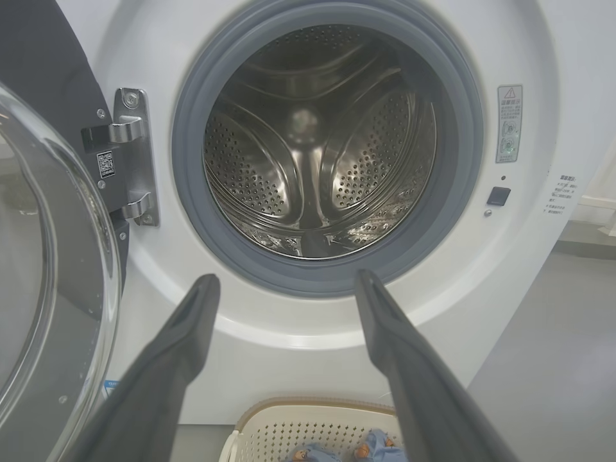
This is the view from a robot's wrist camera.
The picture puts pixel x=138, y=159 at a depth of 278 mm.
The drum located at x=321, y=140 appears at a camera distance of 583 mm.
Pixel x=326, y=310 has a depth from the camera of 423 mm.
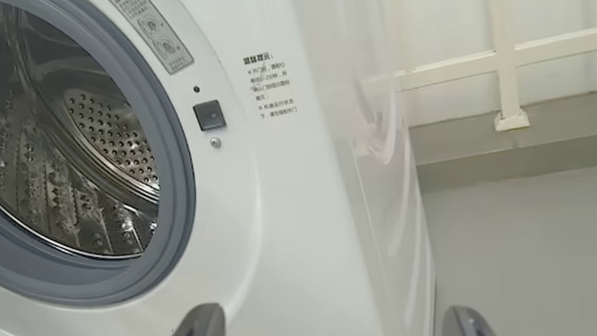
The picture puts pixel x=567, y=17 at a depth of 1089 mm.
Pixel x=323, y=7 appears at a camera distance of 424 mm.
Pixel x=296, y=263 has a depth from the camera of 450 mm.
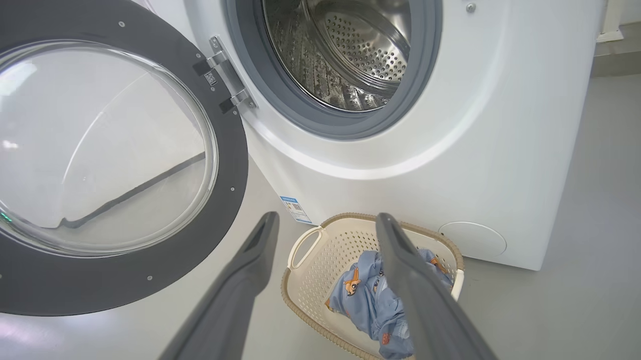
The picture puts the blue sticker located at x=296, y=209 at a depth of 685 mm.
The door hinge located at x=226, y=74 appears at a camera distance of 431 mm.
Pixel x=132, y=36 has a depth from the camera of 338 mm.
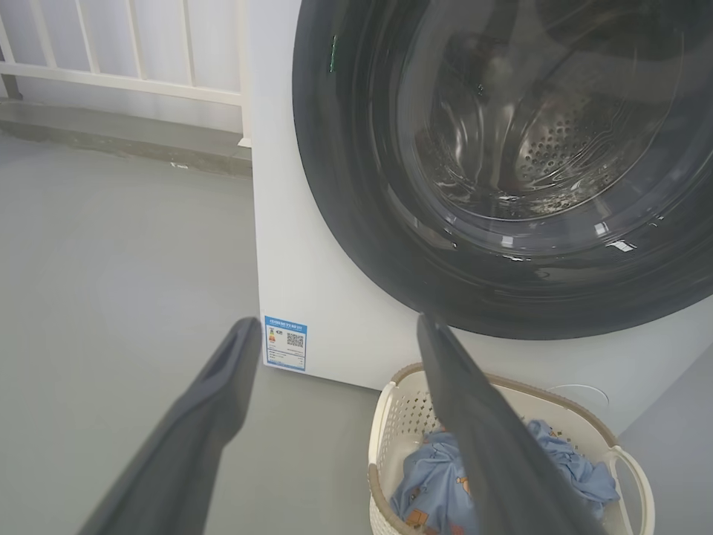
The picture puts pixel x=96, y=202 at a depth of 961 mm.
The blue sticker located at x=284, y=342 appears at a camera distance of 552 mm.
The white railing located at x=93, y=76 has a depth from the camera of 1099 mm.
